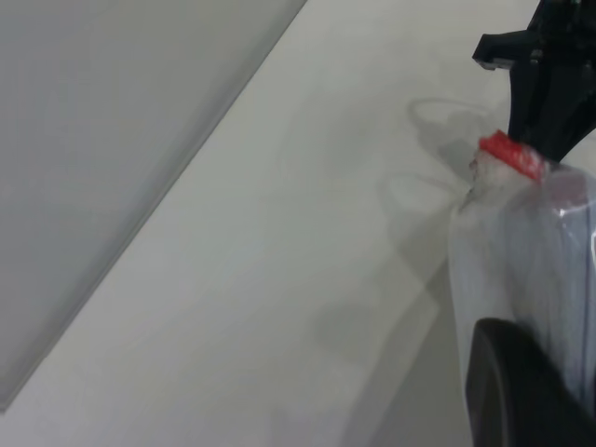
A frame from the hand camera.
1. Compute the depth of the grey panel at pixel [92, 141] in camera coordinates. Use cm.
33.3
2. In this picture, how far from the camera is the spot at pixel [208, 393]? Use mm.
314
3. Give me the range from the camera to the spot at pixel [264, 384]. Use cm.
31.9
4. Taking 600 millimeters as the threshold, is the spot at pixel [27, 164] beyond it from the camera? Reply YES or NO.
NO.
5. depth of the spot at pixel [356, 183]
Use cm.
42.2
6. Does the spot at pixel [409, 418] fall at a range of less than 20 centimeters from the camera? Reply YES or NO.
NO.
